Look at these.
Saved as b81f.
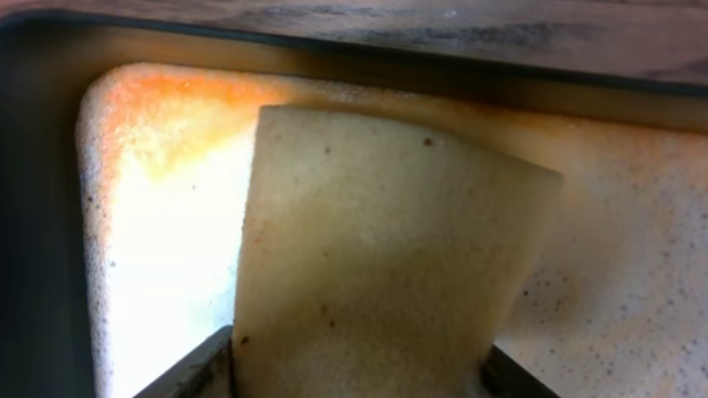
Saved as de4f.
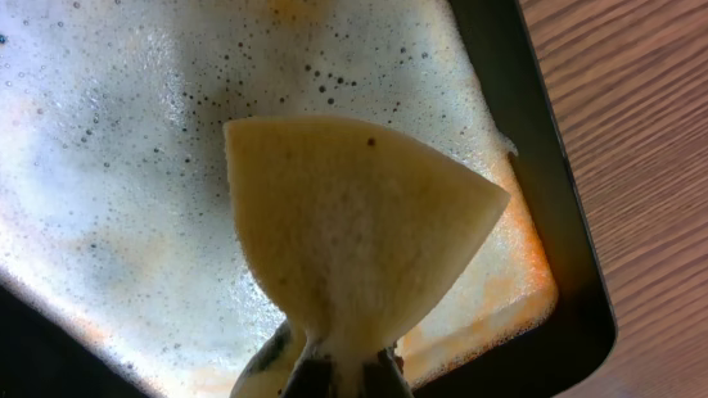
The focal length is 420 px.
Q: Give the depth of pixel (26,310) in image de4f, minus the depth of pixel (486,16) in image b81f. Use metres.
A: 0.05
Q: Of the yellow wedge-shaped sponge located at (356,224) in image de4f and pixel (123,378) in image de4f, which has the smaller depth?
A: yellow wedge-shaped sponge located at (356,224) in image de4f
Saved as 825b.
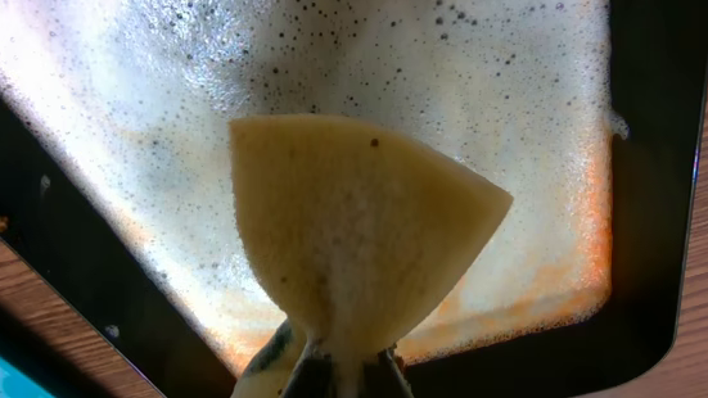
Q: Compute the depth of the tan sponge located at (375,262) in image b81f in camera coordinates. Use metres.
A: 0.08
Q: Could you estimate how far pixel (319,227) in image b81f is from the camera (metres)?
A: 0.08
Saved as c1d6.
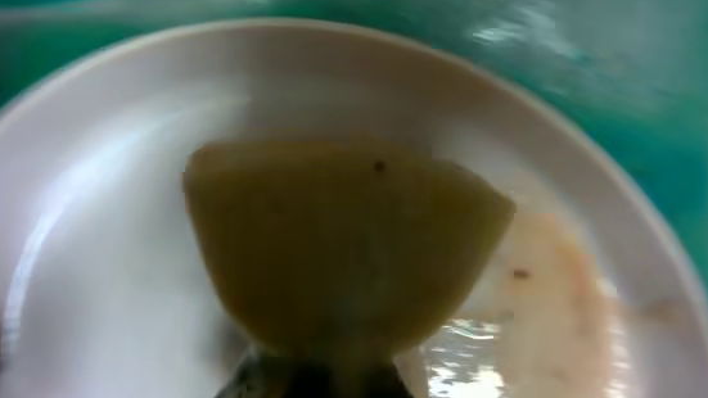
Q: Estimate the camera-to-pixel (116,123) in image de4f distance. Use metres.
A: 0.13
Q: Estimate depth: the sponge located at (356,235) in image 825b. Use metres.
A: 0.08
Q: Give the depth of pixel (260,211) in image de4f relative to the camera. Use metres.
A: 0.09
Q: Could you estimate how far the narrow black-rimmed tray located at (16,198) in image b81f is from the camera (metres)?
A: 0.09
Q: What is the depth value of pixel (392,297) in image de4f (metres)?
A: 0.08
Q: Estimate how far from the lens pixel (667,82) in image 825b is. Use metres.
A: 0.11
